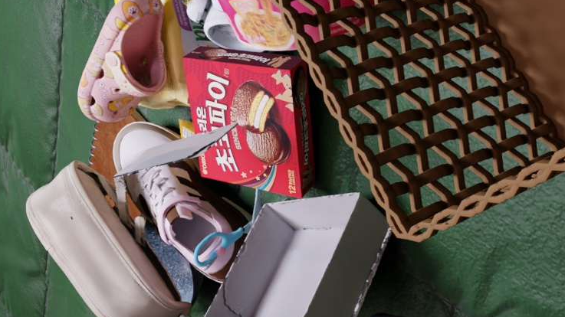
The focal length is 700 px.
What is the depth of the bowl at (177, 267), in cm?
100.1
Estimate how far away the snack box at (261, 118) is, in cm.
77.9
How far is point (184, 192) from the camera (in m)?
0.84
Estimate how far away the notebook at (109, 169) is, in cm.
112.7
